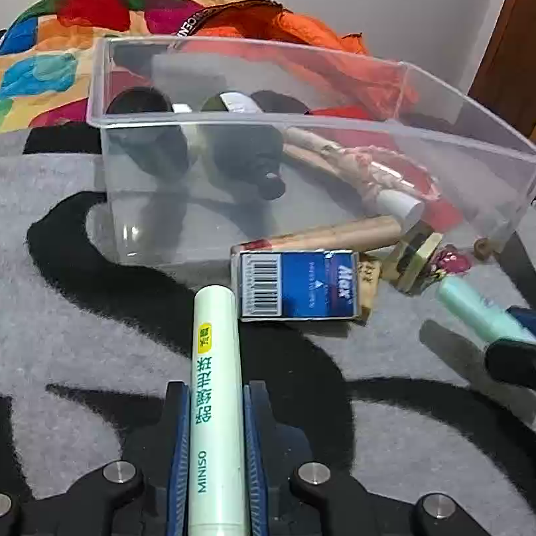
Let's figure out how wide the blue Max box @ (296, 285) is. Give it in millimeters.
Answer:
approximately 28 millimeters
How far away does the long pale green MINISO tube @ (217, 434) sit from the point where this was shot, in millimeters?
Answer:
approximately 103 millimeters
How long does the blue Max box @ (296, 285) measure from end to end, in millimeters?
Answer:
approximately 51 millimeters
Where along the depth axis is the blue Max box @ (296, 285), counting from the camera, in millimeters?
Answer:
approximately 159 millimeters
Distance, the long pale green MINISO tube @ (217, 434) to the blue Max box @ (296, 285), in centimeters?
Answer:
approximately 7.5 centimeters
